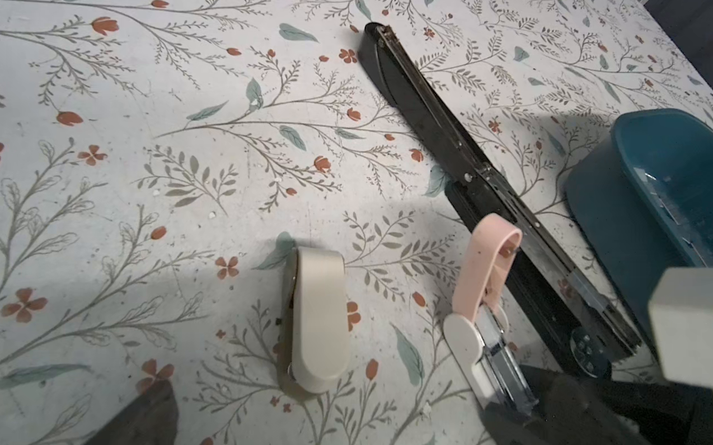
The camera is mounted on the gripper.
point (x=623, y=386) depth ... 0.191 meters
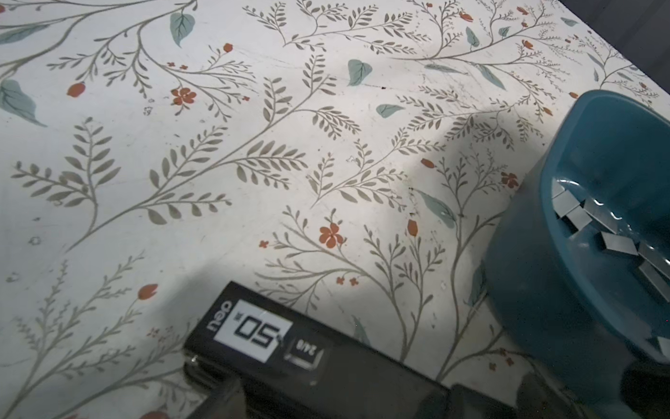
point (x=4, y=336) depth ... 0.129 meters
